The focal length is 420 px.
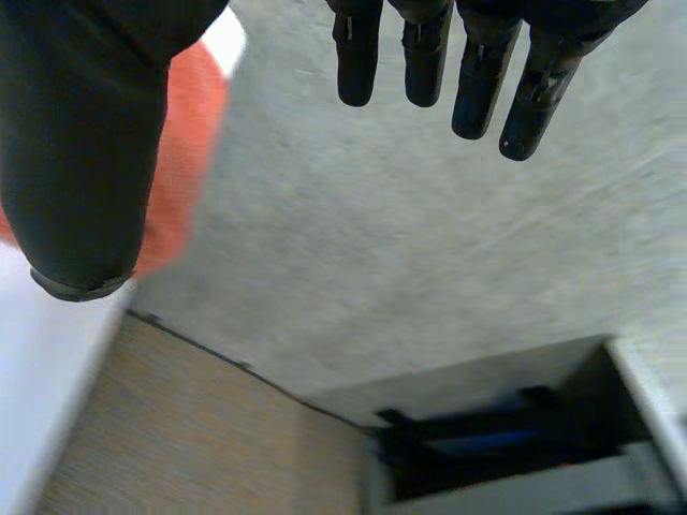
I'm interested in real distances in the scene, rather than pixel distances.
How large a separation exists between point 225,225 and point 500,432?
1.036 m

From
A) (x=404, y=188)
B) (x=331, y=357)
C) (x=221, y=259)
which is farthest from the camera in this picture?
(x=331, y=357)

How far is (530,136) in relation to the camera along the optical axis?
0.124m

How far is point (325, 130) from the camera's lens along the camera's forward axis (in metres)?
0.628

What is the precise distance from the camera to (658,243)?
77.0 centimetres

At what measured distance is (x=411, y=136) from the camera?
63.2 cm

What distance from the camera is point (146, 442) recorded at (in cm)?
84.5

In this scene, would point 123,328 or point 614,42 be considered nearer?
point 614,42

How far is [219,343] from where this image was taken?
3.468 ft

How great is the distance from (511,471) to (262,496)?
2.422ft

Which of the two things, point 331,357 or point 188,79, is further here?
point 331,357

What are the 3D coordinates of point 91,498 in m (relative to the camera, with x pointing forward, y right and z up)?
(0.739, -0.437, -0.431)

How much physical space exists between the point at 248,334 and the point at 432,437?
0.713 m

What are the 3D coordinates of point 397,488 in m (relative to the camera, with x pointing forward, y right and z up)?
(1.321, 0.182, -0.738)

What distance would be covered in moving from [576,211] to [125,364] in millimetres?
912

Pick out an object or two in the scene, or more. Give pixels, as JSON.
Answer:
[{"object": "orange cloth", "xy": [188, 141]}]

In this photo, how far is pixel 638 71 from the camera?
55.4 centimetres

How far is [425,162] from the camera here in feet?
2.172
